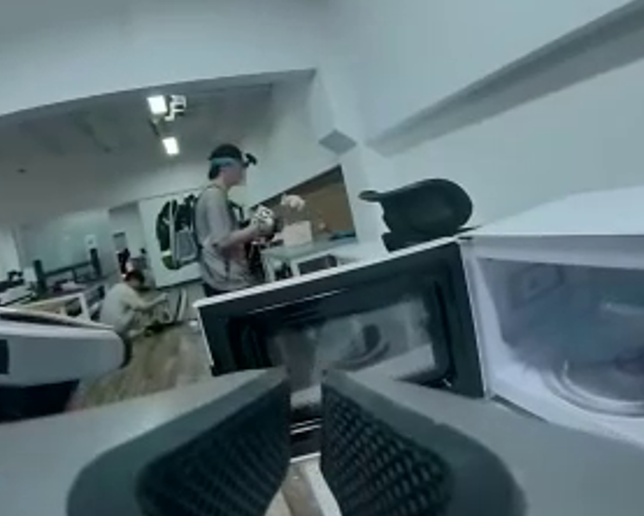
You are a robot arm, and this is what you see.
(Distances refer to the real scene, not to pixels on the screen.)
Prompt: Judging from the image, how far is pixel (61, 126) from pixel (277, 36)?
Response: About 317.1 cm.

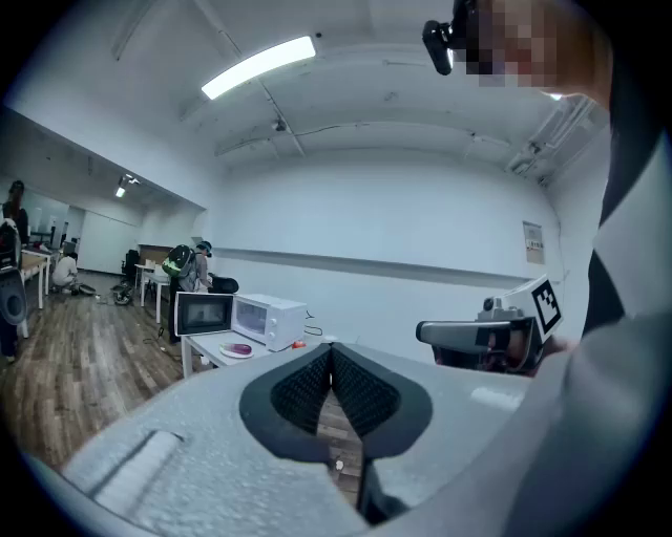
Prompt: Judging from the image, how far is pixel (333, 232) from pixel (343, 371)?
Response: About 189.5 cm.

